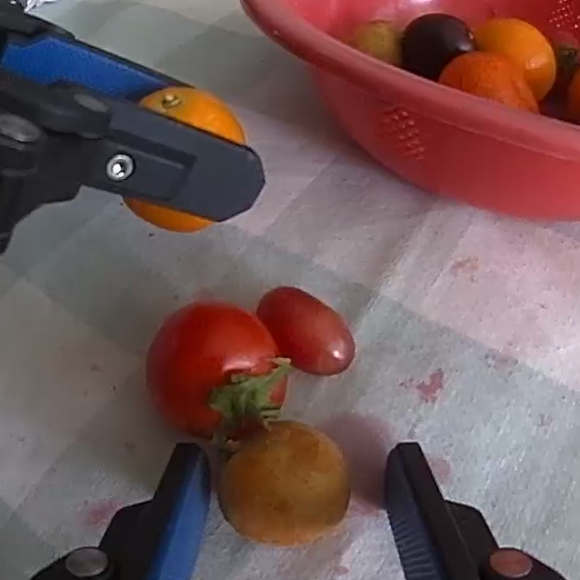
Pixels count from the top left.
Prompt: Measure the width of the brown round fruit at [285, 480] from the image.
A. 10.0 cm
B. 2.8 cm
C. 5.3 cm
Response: B. 2.8 cm

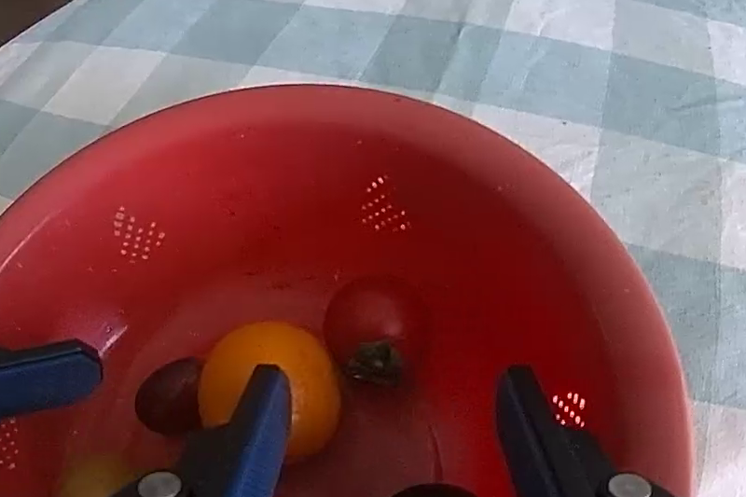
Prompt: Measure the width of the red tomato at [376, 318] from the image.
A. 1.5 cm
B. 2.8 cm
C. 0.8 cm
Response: B. 2.8 cm

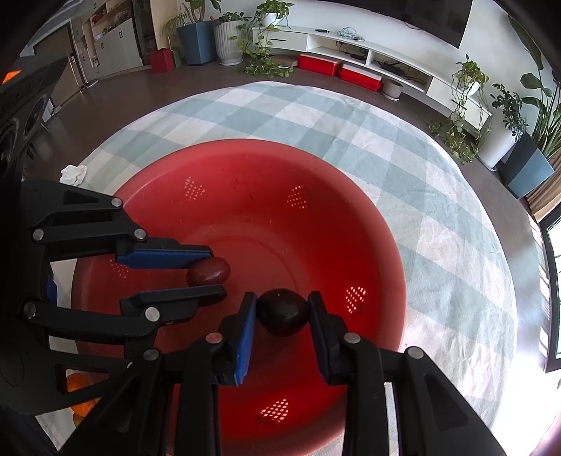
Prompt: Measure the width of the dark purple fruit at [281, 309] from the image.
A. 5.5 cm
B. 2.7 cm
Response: B. 2.7 cm

